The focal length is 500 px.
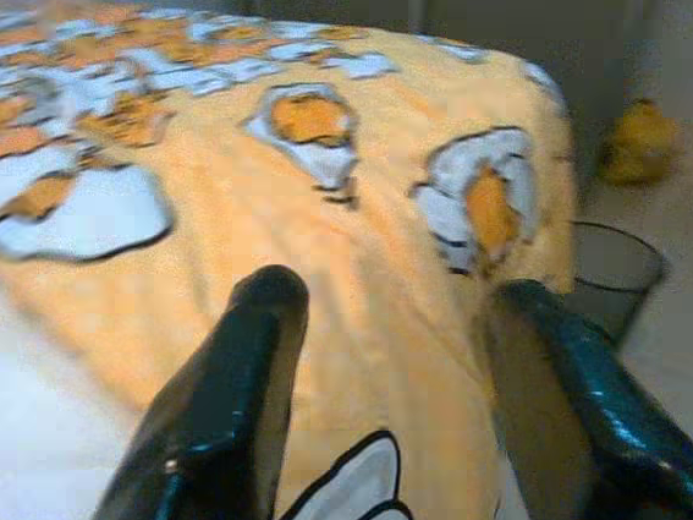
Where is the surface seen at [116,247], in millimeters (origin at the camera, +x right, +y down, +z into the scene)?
(-155, -8, 336)

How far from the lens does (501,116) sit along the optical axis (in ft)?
2.109

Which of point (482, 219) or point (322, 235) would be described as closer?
point (322, 235)

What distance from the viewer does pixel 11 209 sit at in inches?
14.91

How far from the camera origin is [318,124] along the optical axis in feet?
1.738

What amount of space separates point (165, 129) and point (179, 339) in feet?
0.950

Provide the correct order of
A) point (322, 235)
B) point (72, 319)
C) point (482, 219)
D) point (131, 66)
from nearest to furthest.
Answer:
point (72, 319), point (322, 235), point (482, 219), point (131, 66)

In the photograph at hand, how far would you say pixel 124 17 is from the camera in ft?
3.355

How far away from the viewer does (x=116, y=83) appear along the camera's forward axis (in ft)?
2.103

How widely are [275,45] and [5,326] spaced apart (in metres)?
0.678

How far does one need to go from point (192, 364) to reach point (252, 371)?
10 mm

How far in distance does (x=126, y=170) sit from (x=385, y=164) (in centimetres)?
23.0

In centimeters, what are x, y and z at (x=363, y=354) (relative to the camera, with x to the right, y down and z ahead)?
(1.2, 6.6, 35.2)

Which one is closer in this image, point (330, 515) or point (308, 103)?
point (330, 515)

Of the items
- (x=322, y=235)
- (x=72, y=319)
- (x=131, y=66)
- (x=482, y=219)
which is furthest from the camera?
(x=131, y=66)

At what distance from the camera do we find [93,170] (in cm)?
41.1

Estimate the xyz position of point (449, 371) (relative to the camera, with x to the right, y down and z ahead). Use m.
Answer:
(0.085, 0.093, 0.414)

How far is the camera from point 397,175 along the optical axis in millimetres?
473

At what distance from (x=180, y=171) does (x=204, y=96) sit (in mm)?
219

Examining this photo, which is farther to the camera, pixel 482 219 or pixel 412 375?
pixel 482 219

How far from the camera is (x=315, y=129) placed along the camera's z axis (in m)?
0.520

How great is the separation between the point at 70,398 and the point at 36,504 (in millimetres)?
56

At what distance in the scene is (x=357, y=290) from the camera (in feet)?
1.203
